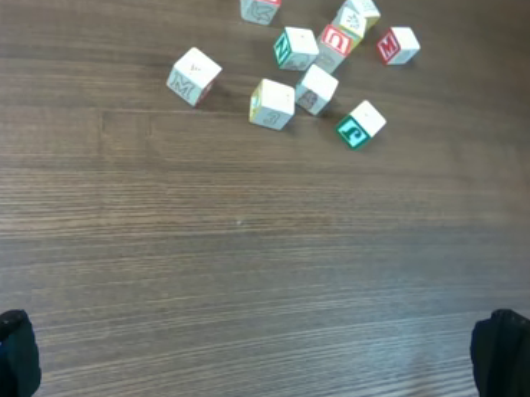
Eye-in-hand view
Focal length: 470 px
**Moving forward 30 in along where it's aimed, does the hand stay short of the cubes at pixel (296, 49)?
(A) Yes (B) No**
B

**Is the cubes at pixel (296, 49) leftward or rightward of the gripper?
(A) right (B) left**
A

